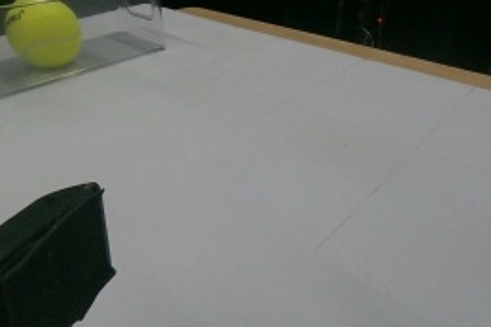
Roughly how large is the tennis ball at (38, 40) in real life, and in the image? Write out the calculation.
Physical size ≈ 6.0 cm
Edges: (28, 62), (58, 2)
Apparent size = √((58 - 28)² + (62 - 2)²) = 67 px
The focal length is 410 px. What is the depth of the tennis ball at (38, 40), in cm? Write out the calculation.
Depth = focal length × physical size / apparent size = 410 × 6.0 / 67 = 36.7 cm
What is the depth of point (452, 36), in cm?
149.5
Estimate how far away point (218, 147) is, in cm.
29.2
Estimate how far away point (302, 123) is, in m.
0.323
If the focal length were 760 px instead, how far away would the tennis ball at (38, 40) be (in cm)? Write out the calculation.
Depth = focal length × physical size / apparent size = 760 × 6.0 / 67 = 68.1 cm
